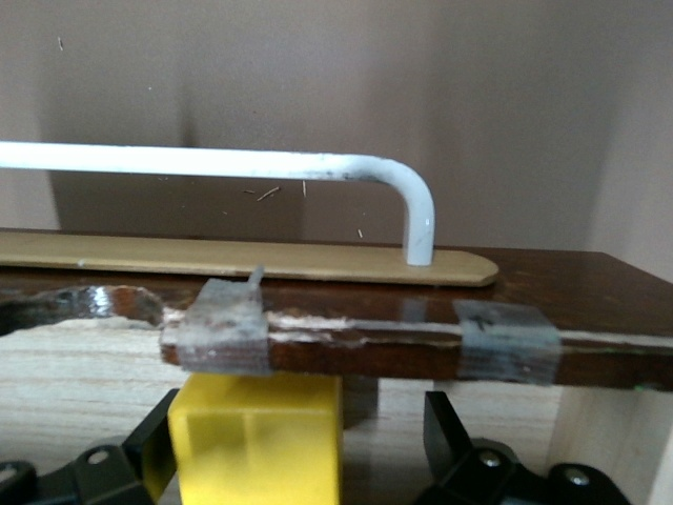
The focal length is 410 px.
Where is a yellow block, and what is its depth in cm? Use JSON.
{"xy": [256, 439], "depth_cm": 11.9}
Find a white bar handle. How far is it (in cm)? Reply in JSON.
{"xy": [17, 155], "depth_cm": 11.2}
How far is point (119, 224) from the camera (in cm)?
27.7
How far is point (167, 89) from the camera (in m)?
0.249
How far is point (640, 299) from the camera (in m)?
0.109
